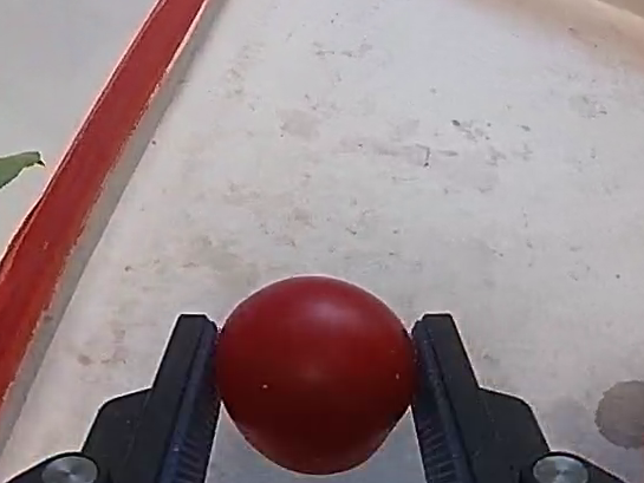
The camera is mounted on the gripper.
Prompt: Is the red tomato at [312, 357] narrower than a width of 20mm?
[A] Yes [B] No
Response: [B] No

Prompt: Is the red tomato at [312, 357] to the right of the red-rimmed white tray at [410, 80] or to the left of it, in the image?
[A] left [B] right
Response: [A] left

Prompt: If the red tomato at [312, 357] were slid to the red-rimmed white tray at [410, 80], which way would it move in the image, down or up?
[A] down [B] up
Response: [B] up

